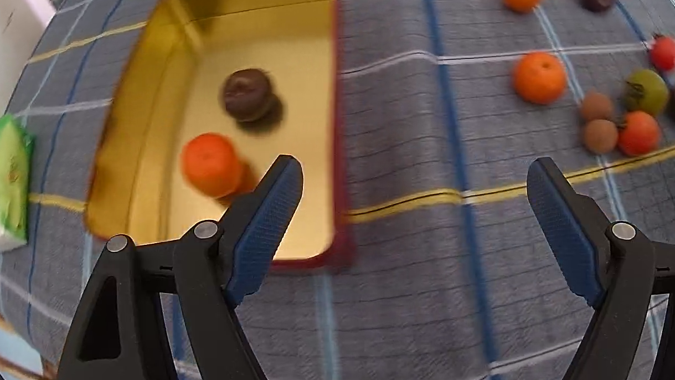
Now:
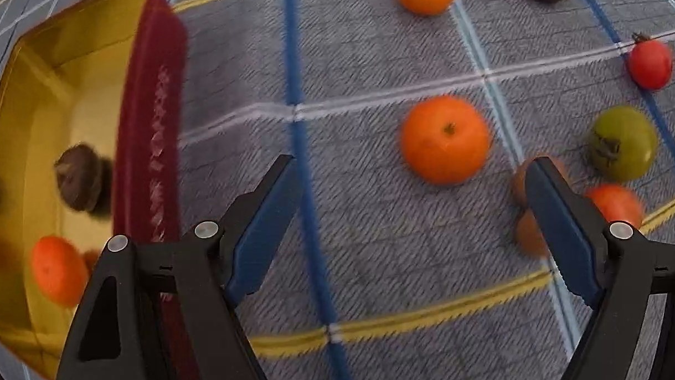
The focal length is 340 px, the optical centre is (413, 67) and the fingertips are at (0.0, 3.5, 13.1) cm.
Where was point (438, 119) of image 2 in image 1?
[537, 59]
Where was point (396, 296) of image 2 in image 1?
[509, 172]
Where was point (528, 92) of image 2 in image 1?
[586, 62]
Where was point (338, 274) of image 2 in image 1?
[473, 156]
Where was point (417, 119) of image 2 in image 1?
[524, 60]
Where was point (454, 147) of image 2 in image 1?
[548, 76]
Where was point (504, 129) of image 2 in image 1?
[572, 81]
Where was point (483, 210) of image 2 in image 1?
[561, 125]
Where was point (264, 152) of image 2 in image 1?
[428, 77]
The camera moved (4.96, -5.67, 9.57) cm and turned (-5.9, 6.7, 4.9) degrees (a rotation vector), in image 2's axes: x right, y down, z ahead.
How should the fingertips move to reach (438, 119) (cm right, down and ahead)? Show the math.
Same point in image 1: (537, 59)
Lens distortion: small
With the camera's turn undone = (537, 59) rotated by (5.9, -6.7, -4.9) degrees = (492, 16)
Parallax in y = 16 - 119 = -103 px
Pixels from centre = 16 - 67 = -51 px
Depth = (focal length * move down - pixels from centre * move ahead) / parallax = (340 * (-5.67) - (-51) * 9.57) / (-103) = (-1927.8 - (-488.07)) / (-103) = -1439.73 / (-103) = 14.0 cm
Right of the camera = (x - centre x) * depth / focal length = (438 - 413) * 14.0 / 340 = 1.0 cm
Down from the camera = (y - centre y) * depth / focal length = (119 - 67) * 14.0 / 340 = 2.1 cm
Offset = (right, down, depth) - fingertips = (1.0, 2.1, 14.0) - (0.0, 3.5, 13.1) = (1.0, -1.4, 0.9) cm
Between the fingers? maybe
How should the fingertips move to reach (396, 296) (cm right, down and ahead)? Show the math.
Same point in image 1: (509, 172)
Lens distortion: too large to triangulate
Depth by eye ≈ 12.2 cm
Right of the camera ≈ -0.7 cm
Down from the camera ≈ 9.8 cm
Offset = (right, down, depth) - fingertips = (-0.7, 9.8, 12.2) - (0.0, 3.5, 13.1) = (-0.7, 6.3, -0.9) cm
Between the fingers? no
